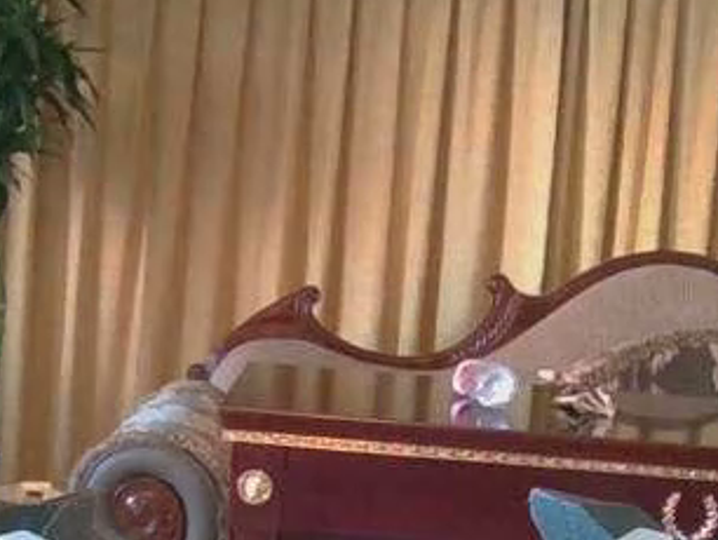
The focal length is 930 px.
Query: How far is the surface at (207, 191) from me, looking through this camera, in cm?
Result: The surface at (207, 191) has a depth from the camera of 325 centimetres.
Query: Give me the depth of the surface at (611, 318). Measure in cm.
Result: Looking through the camera, the surface at (611, 318) is about 274 centimetres away.
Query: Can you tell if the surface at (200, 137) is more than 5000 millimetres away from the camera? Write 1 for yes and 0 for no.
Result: 0
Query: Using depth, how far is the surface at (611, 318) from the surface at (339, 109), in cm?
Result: The surface at (611, 318) and the surface at (339, 109) are 119 centimetres apart.
